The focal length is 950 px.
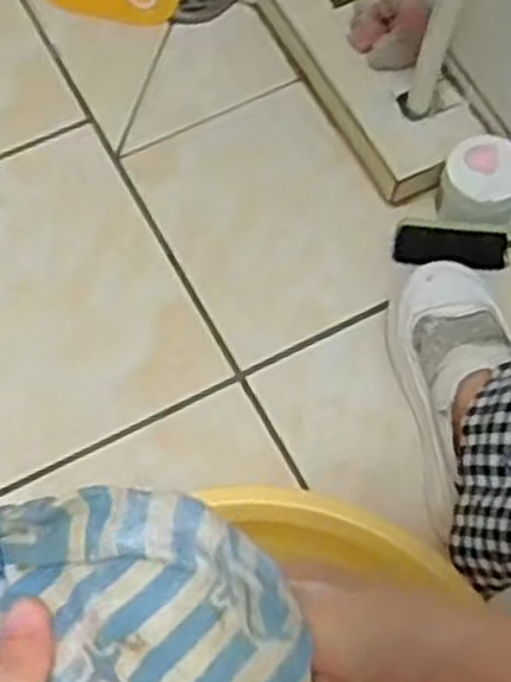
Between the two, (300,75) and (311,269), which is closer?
(311,269)

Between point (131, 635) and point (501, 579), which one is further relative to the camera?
point (501, 579)

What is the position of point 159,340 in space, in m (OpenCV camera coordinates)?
(-0.086, 0.000, 0.856)

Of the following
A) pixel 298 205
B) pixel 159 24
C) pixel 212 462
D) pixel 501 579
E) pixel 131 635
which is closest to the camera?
pixel 131 635

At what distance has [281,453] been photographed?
2.685 feet

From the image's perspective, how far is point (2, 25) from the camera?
1.00m

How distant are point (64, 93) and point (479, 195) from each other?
416mm

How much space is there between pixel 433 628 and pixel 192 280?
24.13 inches

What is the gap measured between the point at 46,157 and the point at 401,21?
354 millimetres

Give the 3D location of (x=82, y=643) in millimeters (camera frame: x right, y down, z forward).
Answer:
(-59, 104, 316)

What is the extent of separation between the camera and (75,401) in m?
0.83

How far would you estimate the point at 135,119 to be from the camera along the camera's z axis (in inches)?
37.69

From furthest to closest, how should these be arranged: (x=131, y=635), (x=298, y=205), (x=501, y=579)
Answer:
(x=298, y=205), (x=501, y=579), (x=131, y=635)

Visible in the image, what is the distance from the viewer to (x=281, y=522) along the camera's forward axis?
65.6cm

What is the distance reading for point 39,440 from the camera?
0.81 meters

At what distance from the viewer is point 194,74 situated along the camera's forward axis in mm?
986

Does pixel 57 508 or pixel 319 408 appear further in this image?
pixel 319 408

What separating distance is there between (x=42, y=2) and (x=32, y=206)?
25.0 cm

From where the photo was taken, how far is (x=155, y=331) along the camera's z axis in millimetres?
859

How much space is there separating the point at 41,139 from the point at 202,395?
1.007 ft

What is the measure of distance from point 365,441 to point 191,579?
0.52 meters

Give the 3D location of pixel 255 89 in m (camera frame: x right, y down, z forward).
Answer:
(0.000, -0.248, 0.981)

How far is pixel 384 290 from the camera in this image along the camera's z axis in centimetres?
86.5
